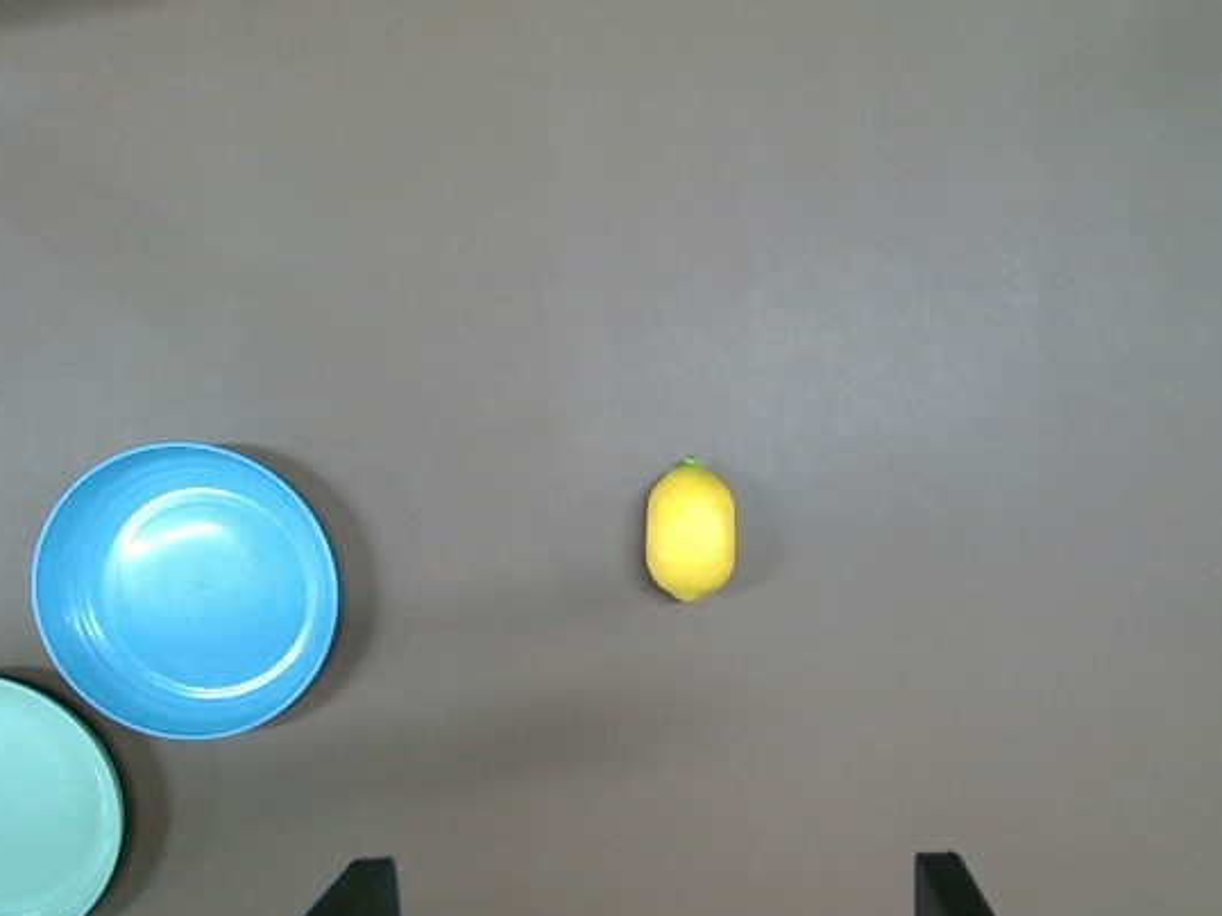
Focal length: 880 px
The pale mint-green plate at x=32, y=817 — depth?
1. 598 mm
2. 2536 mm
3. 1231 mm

1

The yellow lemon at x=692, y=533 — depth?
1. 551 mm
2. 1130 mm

1

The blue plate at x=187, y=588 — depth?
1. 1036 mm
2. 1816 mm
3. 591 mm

3

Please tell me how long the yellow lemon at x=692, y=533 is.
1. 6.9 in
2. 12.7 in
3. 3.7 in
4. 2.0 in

3

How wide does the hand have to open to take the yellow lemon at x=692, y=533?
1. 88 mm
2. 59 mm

2

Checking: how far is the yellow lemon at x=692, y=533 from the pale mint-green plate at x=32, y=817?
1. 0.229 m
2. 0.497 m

2

